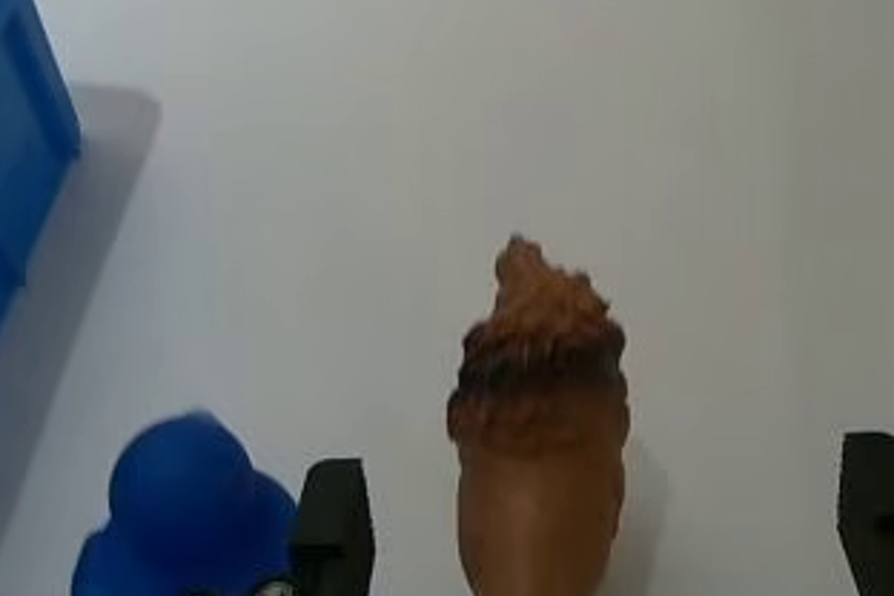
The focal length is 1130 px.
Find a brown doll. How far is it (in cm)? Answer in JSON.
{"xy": [540, 393], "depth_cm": 20.0}
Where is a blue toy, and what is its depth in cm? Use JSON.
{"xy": [204, 522], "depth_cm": 20.6}
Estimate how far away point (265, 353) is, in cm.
28.1
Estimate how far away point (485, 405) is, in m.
0.20
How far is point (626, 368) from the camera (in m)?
0.28
